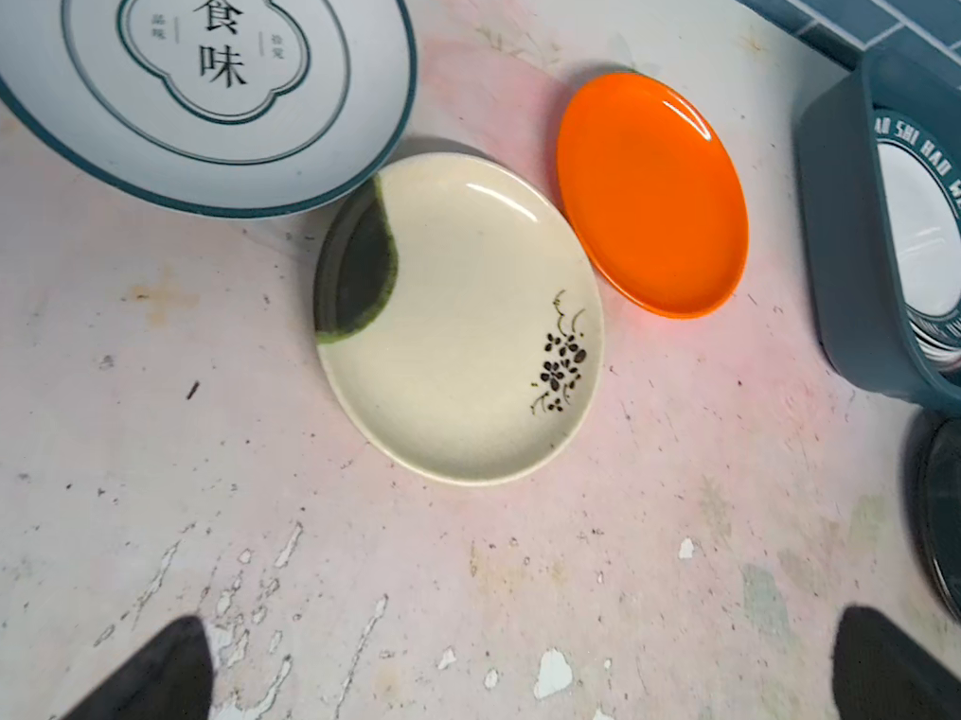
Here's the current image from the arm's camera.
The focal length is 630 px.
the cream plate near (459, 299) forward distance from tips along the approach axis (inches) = 8.7
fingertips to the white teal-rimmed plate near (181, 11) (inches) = 11.8
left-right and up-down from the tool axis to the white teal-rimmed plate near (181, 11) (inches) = left 6.0, up 2.2
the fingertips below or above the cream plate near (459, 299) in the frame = below
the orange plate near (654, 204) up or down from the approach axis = down
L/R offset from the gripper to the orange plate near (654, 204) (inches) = right 3.5
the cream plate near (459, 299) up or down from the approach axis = down
